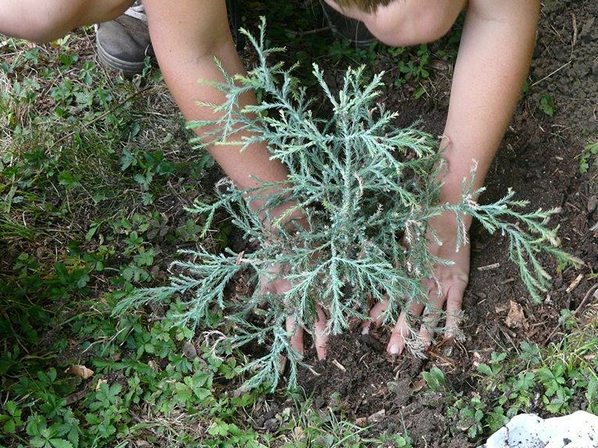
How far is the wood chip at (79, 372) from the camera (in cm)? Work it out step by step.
Endpoints: (69, 366), (92, 375)
Actual size ≈ 8.7 cm
Size in the image = √((92 − 69)² + (375 − 366)²) = 25 px
Focal length ≈ 680 px
Distance from the camera = focal length × actual size ÷ size in the image = 680 × 8.7 ÷ 25 = 236.6 cm
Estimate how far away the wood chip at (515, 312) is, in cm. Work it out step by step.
Endpoints: (513, 301), (513, 328)
Actual size ≈ 9.3 cm
Size in the image = 328 − 301 = 27 px
Distance from the camera = focal length × actual size ÷ size in the image = 680 × 9.3 ÷ 27 = 234.2 cm
